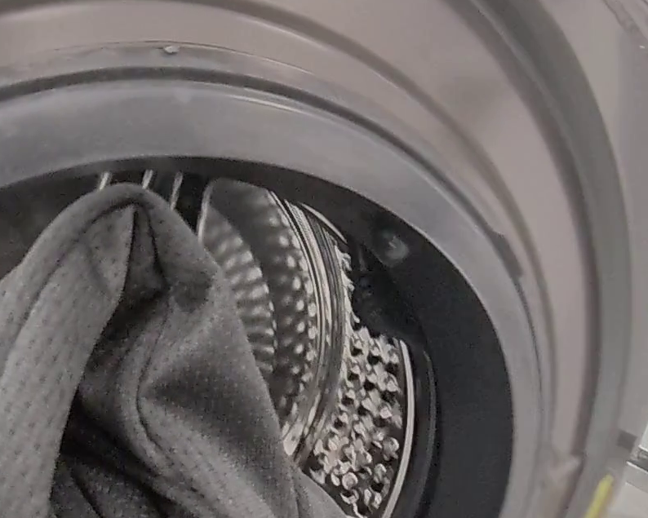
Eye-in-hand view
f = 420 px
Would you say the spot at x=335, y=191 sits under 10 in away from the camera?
Yes
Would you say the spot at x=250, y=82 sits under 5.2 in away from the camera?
Yes
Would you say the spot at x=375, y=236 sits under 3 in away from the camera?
No
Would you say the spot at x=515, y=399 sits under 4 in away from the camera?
No
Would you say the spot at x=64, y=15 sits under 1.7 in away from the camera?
No
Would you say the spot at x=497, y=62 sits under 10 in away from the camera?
Yes
